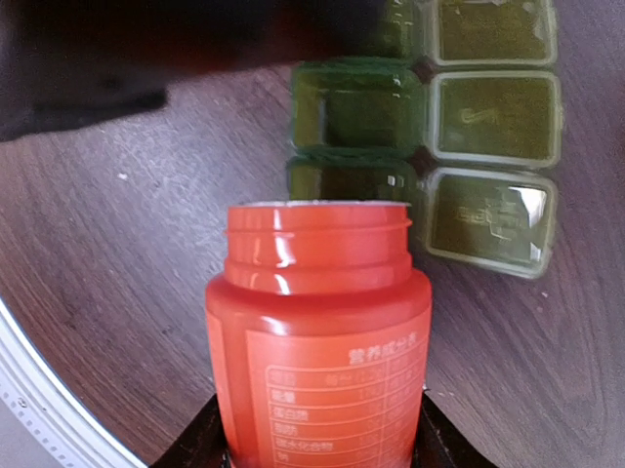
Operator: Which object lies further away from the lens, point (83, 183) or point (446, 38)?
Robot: Point (83, 183).
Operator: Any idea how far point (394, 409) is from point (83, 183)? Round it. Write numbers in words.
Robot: Sixteen centimetres.
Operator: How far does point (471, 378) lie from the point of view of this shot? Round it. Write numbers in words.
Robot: Fourteen centimetres.
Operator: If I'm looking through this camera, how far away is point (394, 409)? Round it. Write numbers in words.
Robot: Six centimetres.
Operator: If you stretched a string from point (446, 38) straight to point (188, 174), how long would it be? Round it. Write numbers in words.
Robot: Twelve centimetres.
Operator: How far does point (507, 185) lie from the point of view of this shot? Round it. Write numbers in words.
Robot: Twelve centimetres.
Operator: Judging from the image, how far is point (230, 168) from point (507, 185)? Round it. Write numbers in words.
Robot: Eleven centimetres.
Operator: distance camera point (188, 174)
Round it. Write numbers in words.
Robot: Thirteen centimetres.
